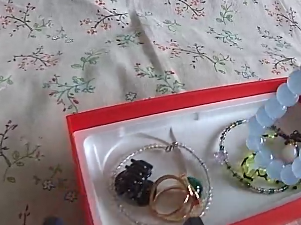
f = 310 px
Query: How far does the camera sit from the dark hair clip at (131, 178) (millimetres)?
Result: Approximately 167 millimetres.
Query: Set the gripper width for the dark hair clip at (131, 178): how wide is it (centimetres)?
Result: Approximately 2.2 centimetres.
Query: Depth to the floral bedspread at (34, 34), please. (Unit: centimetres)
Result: Approximately 33.5 centimetres.
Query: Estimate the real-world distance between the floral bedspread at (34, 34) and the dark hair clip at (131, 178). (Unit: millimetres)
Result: Approximately 251 millimetres.
